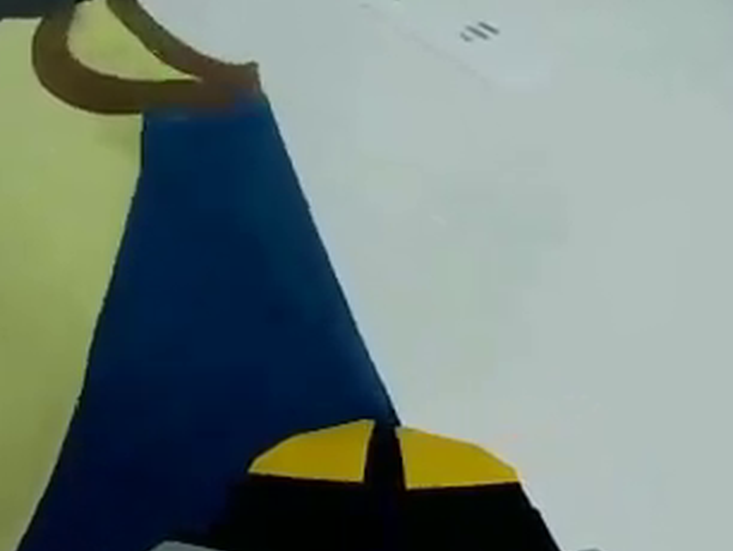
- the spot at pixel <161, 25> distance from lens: 21.1 centimeters.
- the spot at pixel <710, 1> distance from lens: 34.6 centimeters.
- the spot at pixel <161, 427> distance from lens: 11.5 centimeters.
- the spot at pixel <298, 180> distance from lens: 16.7 centimeters.
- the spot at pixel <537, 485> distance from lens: 12.6 centimeters.
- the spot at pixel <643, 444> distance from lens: 13.4 centimeters.
